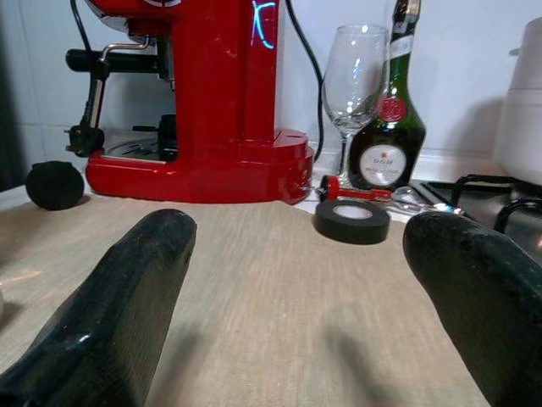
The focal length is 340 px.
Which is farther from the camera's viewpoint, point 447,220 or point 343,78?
point 343,78

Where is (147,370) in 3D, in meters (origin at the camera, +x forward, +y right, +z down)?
(0.072, -0.026, 0.036)

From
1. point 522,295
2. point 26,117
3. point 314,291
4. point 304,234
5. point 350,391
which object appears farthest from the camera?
point 26,117

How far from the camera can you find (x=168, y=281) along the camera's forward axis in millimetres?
81

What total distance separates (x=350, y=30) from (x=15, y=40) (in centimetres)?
55.5

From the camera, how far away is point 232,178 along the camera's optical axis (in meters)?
0.351

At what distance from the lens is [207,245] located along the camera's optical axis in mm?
264

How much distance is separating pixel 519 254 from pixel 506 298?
0.011m

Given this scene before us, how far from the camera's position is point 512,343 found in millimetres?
63

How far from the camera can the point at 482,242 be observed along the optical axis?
2.88 inches

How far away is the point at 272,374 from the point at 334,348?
0.035 meters

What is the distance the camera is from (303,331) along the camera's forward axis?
6.97 inches

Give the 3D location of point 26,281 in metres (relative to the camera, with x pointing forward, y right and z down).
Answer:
(0.205, -0.149, 0.050)

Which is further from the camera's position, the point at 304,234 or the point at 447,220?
the point at 304,234

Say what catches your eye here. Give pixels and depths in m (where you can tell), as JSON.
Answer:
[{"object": "dark green bottle", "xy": [389, 126], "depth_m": 0.408}, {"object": "stemmed glass", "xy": [352, 80]}, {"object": "black tape roll", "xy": [352, 220], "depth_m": 0.292}]

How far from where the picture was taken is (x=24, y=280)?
0.676 ft

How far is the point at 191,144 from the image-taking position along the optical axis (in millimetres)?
348

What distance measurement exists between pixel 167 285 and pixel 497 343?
7.2cm
